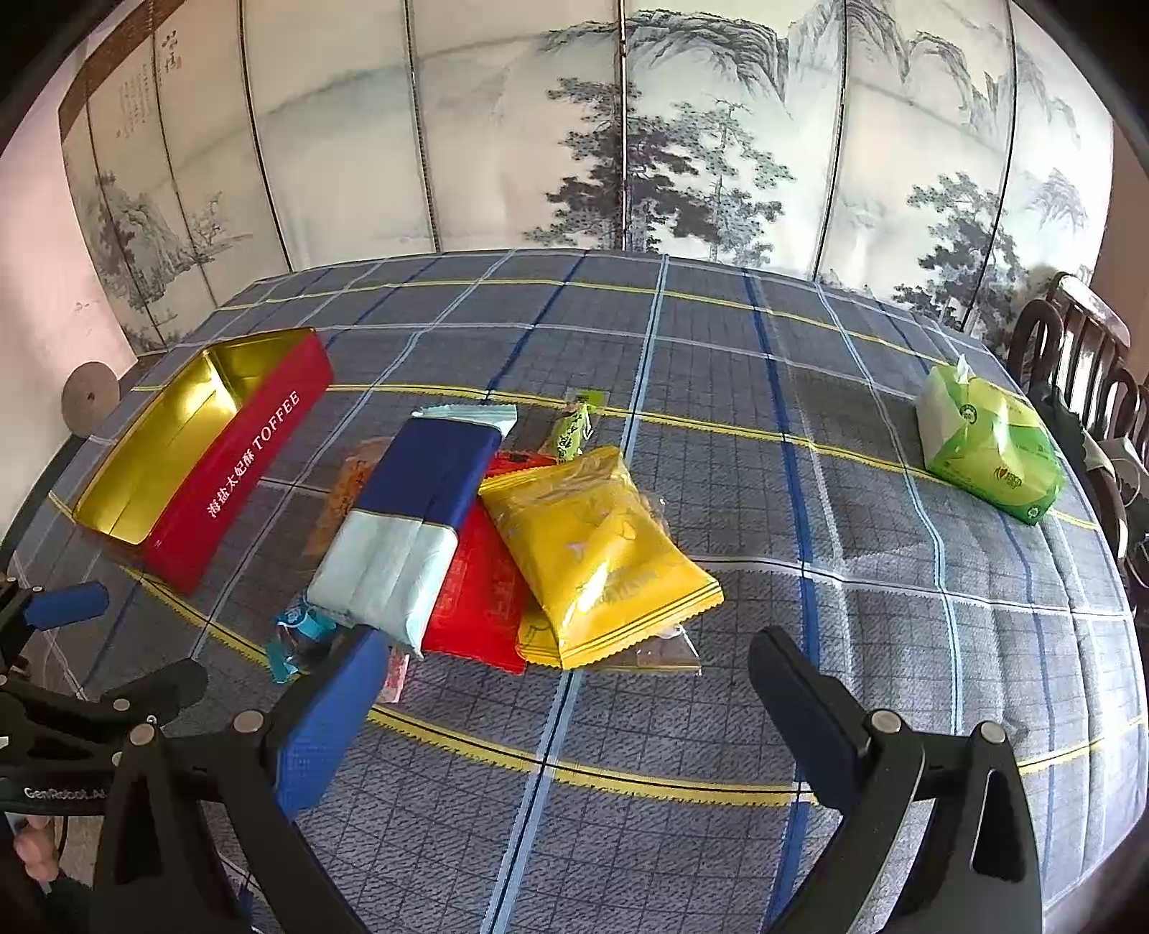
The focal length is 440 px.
Question: From this photo, how wide is the yellow packet at (608, 578), in mm?
Answer: 57 millimeters

Question: How far off is the red packet at (476, 611) from whoever took this picture, in mm?
Answer: 165 millimeters

Question: In the actual world, the red packet at (476, 611) is how far from the yellow packet at (608, 578), in mm?
Answer: 52 millimeters

Question: depth of the yellow packet at (608, 578)
Answer in mm.
Answer: 163 millimeters

